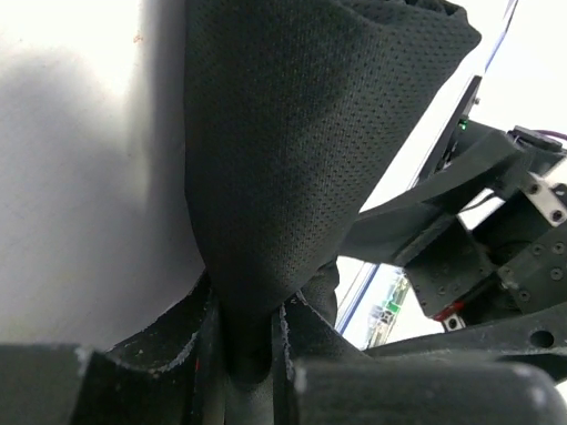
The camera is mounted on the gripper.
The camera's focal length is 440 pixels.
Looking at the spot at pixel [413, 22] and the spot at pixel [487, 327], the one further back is the spot at pixel [487, 327].
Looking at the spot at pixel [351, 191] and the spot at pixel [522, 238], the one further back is the spot at pixel [522, 238].
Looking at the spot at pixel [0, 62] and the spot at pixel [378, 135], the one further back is the spot at pixel [378, 135].
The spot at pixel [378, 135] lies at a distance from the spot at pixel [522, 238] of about 185 millimetres.
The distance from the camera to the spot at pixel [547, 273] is 208 millimetres.
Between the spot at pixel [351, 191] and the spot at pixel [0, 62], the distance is 69 millimetres.
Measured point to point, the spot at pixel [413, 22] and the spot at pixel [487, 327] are 144 millimetres apart.
